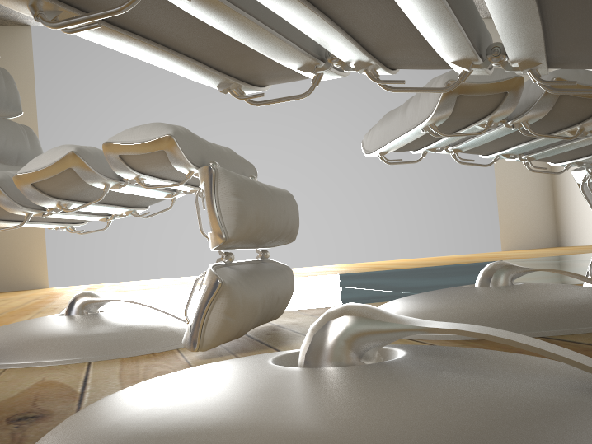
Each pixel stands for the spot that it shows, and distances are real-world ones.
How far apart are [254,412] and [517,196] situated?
7.71 metres

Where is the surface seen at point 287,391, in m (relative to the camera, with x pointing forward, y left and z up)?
(0.51, 0.01, -0.12)

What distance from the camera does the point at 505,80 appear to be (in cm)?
113

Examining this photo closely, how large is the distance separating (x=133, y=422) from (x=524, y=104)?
93 cm

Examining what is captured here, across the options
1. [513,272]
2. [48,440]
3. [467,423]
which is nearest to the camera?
[467,423]

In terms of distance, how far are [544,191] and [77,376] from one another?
7.47 metres

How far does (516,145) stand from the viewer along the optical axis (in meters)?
1.48

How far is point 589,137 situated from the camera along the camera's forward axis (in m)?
1.32

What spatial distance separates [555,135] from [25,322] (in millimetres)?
1021

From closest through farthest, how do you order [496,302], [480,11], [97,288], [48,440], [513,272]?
1. [48,440]
2. [496,302]
3. [513,272]
4. [97,288]
5. [480,11]

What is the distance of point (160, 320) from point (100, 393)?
50 cm

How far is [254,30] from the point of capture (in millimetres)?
625

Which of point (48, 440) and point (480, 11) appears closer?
point (48, 440)

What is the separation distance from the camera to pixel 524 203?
7830mm

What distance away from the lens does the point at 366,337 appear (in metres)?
0.58

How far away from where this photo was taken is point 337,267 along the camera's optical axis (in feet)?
20.6

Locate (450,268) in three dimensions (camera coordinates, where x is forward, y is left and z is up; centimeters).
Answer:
(405, -84, -26)

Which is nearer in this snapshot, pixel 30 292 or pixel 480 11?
pixel 30 292

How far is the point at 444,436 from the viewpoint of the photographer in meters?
0.43

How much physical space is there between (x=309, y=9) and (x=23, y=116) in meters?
6.61

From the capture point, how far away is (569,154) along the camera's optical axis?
153 cm

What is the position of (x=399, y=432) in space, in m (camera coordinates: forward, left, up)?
(0.43, -0.06, -0.12)

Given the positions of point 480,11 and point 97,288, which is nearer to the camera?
point 97,288
